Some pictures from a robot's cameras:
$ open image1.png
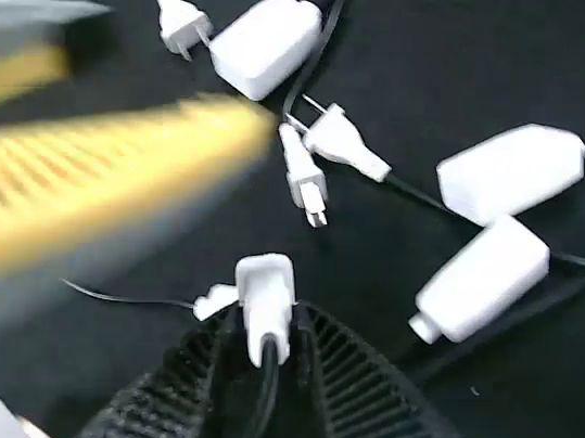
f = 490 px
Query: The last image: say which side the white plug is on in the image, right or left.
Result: Right.
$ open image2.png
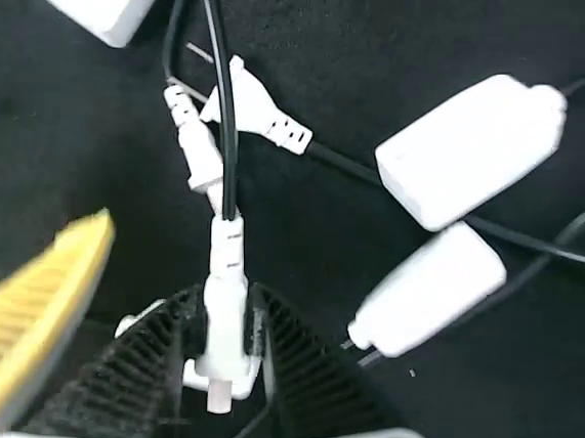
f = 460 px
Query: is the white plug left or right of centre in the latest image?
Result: Right.
